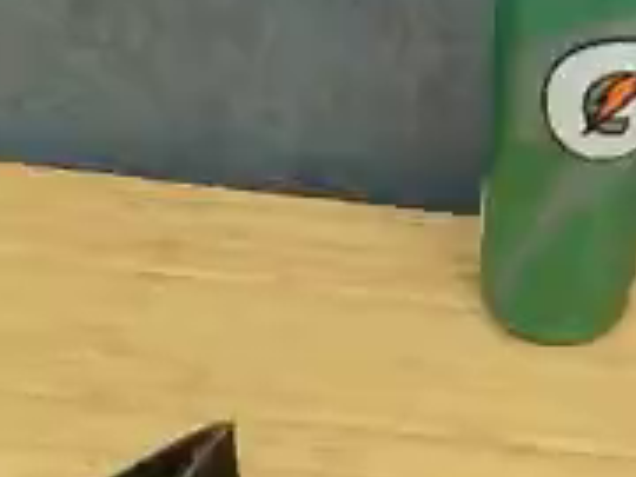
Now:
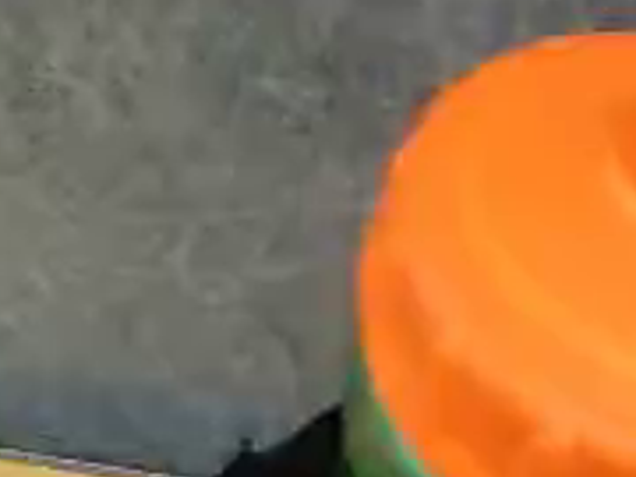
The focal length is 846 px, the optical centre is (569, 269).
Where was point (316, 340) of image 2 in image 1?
[454, 99]
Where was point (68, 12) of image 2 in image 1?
out of view
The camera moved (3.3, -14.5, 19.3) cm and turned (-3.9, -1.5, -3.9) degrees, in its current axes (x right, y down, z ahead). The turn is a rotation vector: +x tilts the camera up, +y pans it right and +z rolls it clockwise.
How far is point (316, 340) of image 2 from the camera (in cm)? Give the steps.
In image 1: (454, 99)
Lens distortion: small
With the camera's turn undone = (454, 99) rotated by (3.9, 1.5, 3.9) degrees = (489, 32)
Parallax in y = 32 - 340 = -308 px
Pixels from centre = 32 - 269 = -237 px
Depth = (focal length * move down - pixels from centre * move ahead) / parallax = (846 * (-14.5) - (-237) * 19.3) / (-308) = (-12267 - (-4574.1)) / (-308) = -7692.9 / (-308) = 25.0 cm
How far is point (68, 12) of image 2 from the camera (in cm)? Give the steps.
In image 1: out of view, so can't triangulate
Depth by eye: about 17.9 cm
